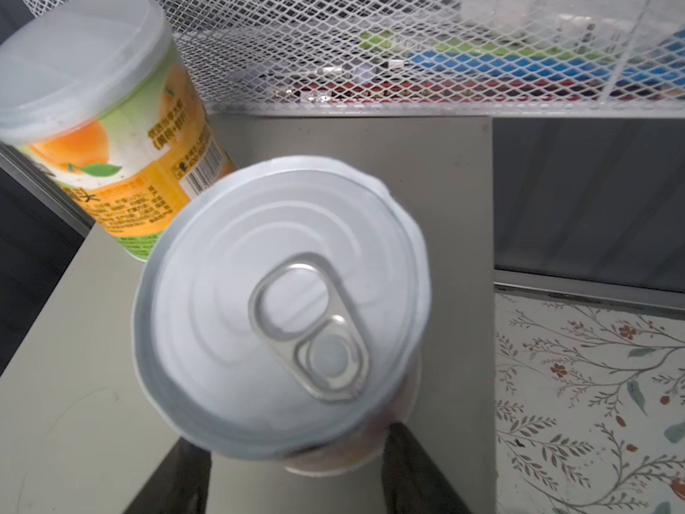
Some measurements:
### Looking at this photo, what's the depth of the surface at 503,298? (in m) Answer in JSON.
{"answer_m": 0.511}

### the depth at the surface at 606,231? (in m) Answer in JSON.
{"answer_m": 0.445}

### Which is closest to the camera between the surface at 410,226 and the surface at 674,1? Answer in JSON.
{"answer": "surface at 410,226"}

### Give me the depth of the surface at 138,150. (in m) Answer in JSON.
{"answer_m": 0.121}

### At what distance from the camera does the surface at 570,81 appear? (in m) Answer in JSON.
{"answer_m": 0.184}

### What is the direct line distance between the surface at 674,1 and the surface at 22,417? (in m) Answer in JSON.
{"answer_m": 0.326}

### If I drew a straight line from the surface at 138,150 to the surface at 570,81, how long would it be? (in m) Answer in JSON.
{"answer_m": 0.199}

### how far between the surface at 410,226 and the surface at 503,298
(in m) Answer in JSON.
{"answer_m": 0.461}

